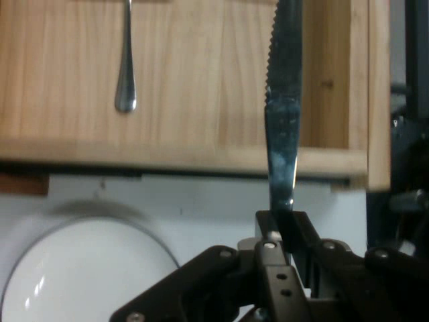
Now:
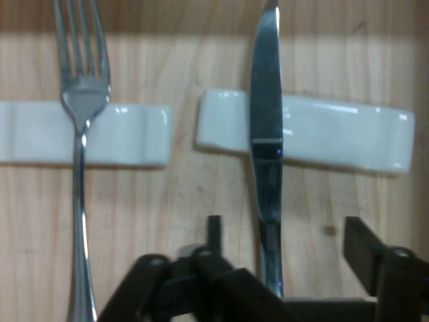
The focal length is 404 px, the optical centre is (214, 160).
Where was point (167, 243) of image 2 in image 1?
[173, 40]
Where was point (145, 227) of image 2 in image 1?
[161, 32]
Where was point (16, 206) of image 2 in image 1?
[91, 21]
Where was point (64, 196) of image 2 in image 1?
[117, 16]
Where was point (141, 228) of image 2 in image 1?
[159, 33]
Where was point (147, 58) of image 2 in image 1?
out of view
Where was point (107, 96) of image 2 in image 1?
out of view
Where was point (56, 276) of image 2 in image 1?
[113, 58]
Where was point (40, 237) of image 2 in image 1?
[104, 37]
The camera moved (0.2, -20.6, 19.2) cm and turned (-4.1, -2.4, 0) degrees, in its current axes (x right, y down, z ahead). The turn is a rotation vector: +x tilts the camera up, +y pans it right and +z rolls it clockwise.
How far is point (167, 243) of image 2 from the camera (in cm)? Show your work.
In image 1: (173, 40)
Lens distortion: small
With the camera's turn undone = (173, 40) rotated by (4.1, 2.4, 0) degrees = (189, 8)
Disparity in y = 8 - 243 = -235 px
Pixels from centre = 8 - 160 = -152 px
Depth = (focal length * move down - pixels from centre * move ahead) / disparity = (404 * (-20.6) - (-152) * 19.2) / (-235) = (-8322.4 - (-2918.4)) / (-235) = -5404 / (-235) = 23.0 cm
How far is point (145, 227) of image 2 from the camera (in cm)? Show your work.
In image 1: (161, 32)
Lens distortion: small
With the camera's turn undone = (161, 32) rotated by (4.1, 2.4, 0) degrees = (177, 0)
Disparity in y = 0 - 227 = -227 px
Pixels from centre = 0 - 160 = -160 px
Depth = (focal length * move down - pixels from centre * move ahead) / disparity = (404 * (-20.6) - (-160) * 19.2) / (-227) = (-8322.4 - (-3072)) / (-227) = -5250.4 / (-227) = 23.1 cm
